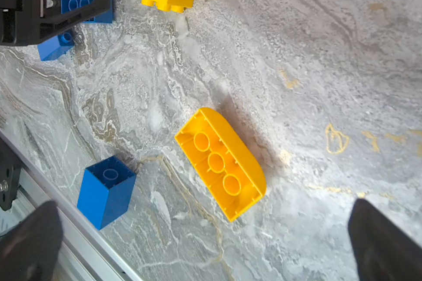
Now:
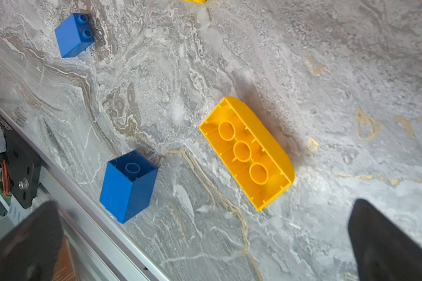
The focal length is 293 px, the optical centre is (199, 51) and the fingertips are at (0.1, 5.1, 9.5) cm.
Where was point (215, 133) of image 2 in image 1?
[191, 144]
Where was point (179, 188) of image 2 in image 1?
[156, 194]
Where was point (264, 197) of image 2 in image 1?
[237, 208]
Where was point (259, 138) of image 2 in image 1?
[232, 150]
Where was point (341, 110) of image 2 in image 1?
[312, 123]
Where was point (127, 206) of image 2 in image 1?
[105, 212]
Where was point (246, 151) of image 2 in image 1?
[220, 162]
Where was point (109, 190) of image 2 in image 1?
[85, 196]
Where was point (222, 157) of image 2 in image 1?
[197, 168]
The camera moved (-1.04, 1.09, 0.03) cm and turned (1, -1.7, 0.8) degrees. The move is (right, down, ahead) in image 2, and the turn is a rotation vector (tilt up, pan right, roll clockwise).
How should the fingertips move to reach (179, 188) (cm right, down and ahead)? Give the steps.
In image 1: (156, 194)
Lens distortion: small
Corrected for the turn = (156, 194) rotated by (-1, 1.7, -0.8) degrees = (167, 200)
Shift in x = 167 - 179 = -12 px
Pixels from centre = 167 - 199 = -32 px
Depth = (focal length × move right - pixels from centre × move ahead) / shift = (293 × (-1.04) - (-32) × 0.03) / (-12) = (-304.72 - (-0.96)) / (-12) = -303.76 / (-12) = 25.3 cm
Right of the camera ≈ -1.8 cm
Down from the camera ≈ 11.0 cm
From the fingertips = (right, down, depth) - fingertips = (-1.8, 11.0, 25.3) - (0.1, 5.1, 9.5) = (-1.9, 5.9, 15.8) cm
Between the fingers? no
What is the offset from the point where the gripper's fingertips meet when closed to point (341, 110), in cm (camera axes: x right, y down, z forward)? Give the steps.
In image 1: (312, 123)
Lens distortion: small
Corrected for the turn = (312, 123) rotated by (-1, 1.7, -0.8) degrees = (324, 128)
Shift in y = 128 - 110 = 18 px
Pixels from centre = 128 - 51 = 77 px
Depth = (focal length × move down - pixels from centre × move ahead) / shift = (293 × 1.09 - 77 × 0.03) / 18 = (319.37 - 2.31) / 18 = 317.06 / 18 = 17.6 cm
Right of the camera ≈ 8.5 cm
Down from the camera ≈ 3.3 cm
From the fingertips = (right, down, depth) - fingertips = (8.5, 3.3, 17.6) - (0.1, 5.1, 9.5) = (8.4, -1.8, 8.1) cm
Between the fingers? no
